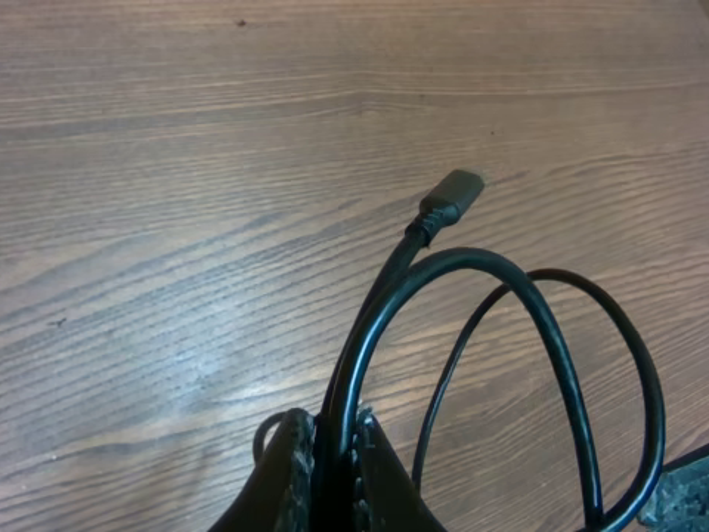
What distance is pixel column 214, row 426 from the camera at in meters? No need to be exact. 0.30 metres
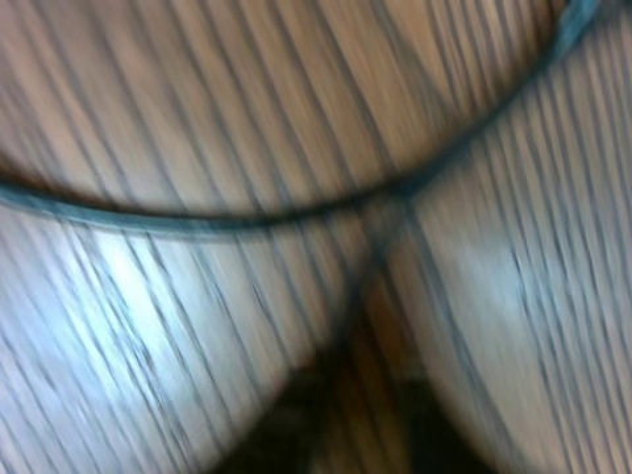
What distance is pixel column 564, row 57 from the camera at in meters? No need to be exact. 0.08 metres
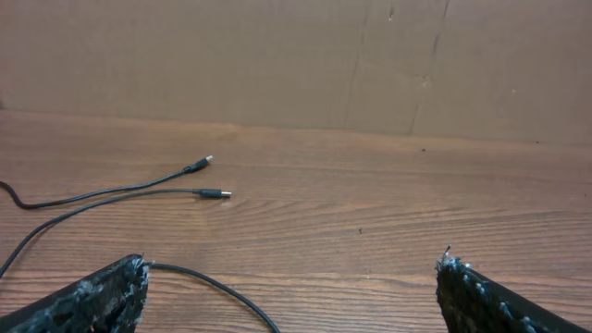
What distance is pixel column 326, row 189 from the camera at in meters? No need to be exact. 0.44 metres
